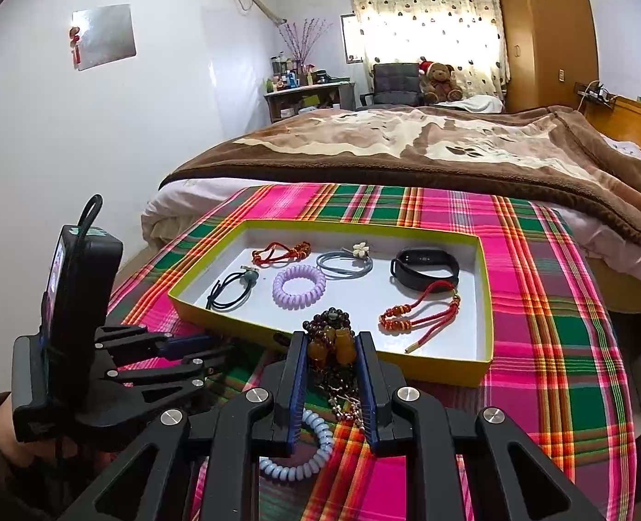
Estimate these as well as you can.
<question>From this vantage point, how far off is point column 419, row 103?
Options: 4.1 m | 2.0 m | 2.9 m</question>
<answer>2.0 m</answer>
<question>how far point column 342, row 68 from point column 419, row 103
Options: 0.4 m | 0.2 m | 0.8 m</question>
<answer>0.8 m</answer>
<question>Check which of point column 180, row 168 and point column 342, row 68 is farther from the camera.
Options: point column 342, row 68 | point column 180, row 168</question>
<answer>point column 342, row 68</answer>
<question>Point column 369, row 58 is further than point column 112, row 206 by how much?
Options: 2.0 m | 0.7 m | 1.4 m | 1.0 m</question>
<answer>1.0 m</answer>
<question>what is distance of point column 340, row 32 to the camera
Options: 3.3 m | 5.3 m | 8.6 m | 2.0 m</question>
<answer>2.0 m</answer>
